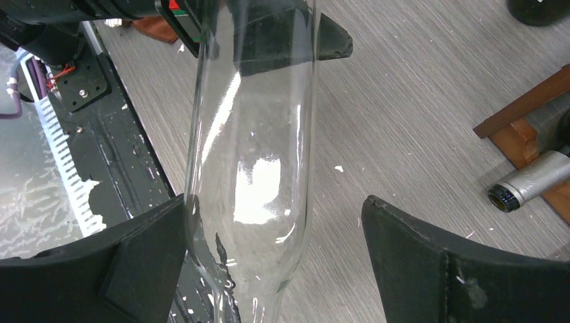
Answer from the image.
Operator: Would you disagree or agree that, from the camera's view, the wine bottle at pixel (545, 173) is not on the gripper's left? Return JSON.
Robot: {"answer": "agree"}
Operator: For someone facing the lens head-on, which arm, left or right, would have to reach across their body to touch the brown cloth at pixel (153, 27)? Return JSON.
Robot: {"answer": "left"}
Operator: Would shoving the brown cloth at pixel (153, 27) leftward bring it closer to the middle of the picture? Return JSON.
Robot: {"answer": "no"}
